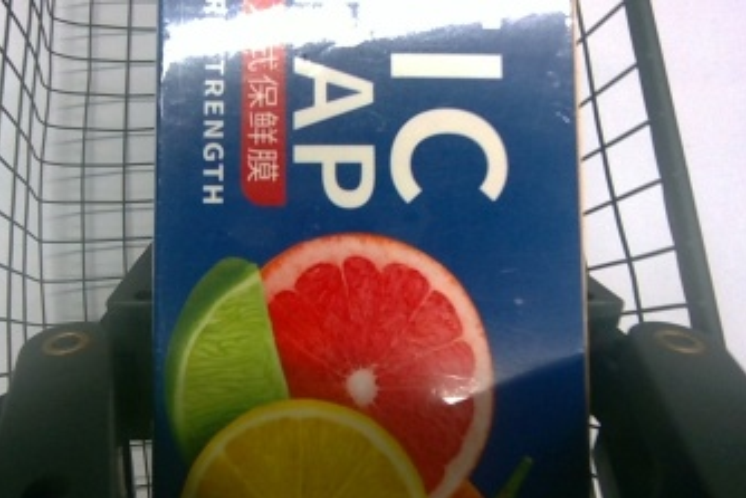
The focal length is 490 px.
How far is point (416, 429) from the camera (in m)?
0.069
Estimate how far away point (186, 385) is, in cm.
6.9
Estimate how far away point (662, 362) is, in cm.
6.8
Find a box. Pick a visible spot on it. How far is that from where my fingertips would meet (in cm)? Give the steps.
Where the fingertips would meet: pixel (329, 247), depth ≈ 10.8 cm
Box: pixel (369, 273), depth ≈ 7.1 cm
Forward = object depth − fingertip depth = 7.1 − 10.8 = -3.7 cm
Right of the fingertips ≈ 0.4 cm
Down from the fingertips ≈ 0.5 cm
Straight-line distance = √(forward² + right² + down²) = √((-3.7)² + 0.4² + 0.5²) = 3.8 cm
